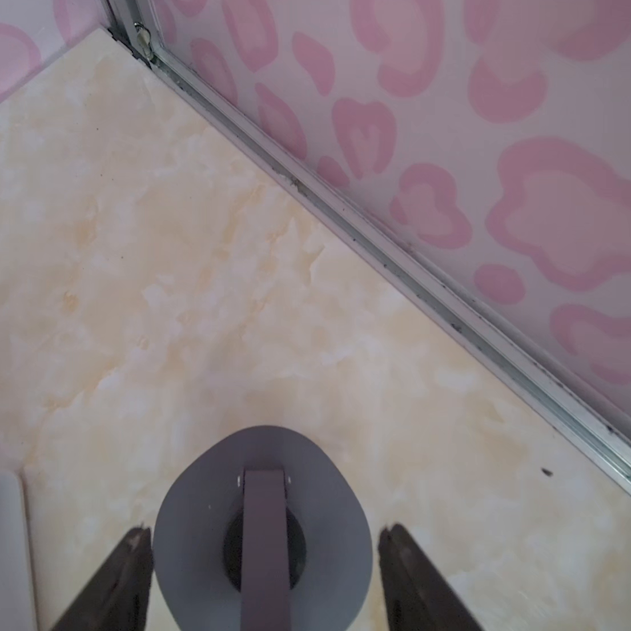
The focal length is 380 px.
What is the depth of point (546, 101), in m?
0.168
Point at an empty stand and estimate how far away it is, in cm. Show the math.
Position in the image: (328, 551)
Edges: (172, 614), (354, 493)
Size in the image = √((354 − 172)² + (614 − 493)²) = 219 px
True size ≈ 8.2 cm
Distance from the camera = focal length × true size ÷ size in the image = 380 × 8.2 ÷ 219 = 14.2 cm
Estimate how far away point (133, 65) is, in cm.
30.4
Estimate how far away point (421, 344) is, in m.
0.226
